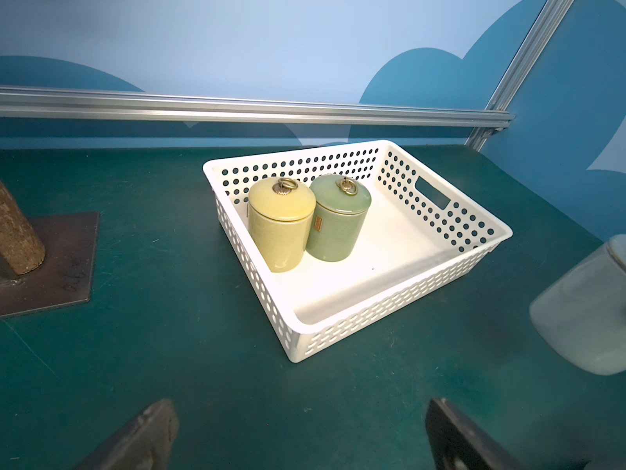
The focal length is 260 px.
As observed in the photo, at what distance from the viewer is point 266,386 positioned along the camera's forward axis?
0.237 metres

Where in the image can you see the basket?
(398,304)

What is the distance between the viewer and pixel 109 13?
14.98 inches

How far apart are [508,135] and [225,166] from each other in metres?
0.740

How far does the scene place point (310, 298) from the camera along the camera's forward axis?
0.312 m

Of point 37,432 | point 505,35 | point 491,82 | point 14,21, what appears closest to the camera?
point 37,432

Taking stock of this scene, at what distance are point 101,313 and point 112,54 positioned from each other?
1.231 feet

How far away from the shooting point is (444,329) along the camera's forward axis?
0.321 metres

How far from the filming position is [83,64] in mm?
400

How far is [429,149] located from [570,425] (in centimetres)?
57.1

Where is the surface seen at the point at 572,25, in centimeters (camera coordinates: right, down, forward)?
(53.7, -40.6, 60.4)

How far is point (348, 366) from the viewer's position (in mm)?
265

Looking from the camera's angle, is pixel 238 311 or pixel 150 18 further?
pixel 150 18

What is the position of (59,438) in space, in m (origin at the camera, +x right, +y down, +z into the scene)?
(-0.194, 0.144, 0.181)

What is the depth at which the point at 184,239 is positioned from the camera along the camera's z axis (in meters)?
0.338

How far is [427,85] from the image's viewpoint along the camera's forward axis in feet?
2.074

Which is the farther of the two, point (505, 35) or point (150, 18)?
point (505, 35)

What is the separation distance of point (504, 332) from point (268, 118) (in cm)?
47.5

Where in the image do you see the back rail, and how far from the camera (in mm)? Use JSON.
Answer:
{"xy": [215, 108], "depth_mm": 447}
